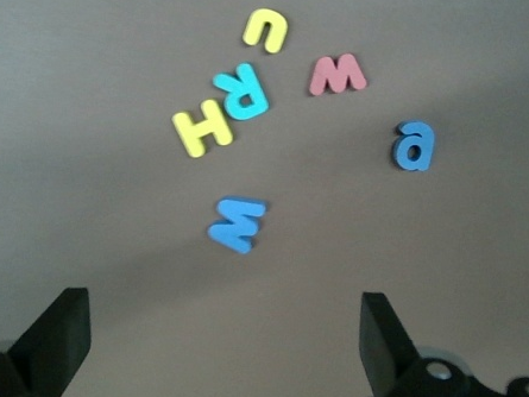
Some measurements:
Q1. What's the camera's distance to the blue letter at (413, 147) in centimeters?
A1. As far as I can tell, the blue letter at (413, 147) is 31.3 cm from the camera.

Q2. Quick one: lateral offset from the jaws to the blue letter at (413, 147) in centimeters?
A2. The side-to-side move that centers the gripper on the blue letter at (413, 147) is 11.8 cm right.

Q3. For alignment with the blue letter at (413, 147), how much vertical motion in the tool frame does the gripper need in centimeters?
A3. In the gripper frame, the blue letter at (413, 147)'s up/down displacement from the approach line is 4.4 cm up.

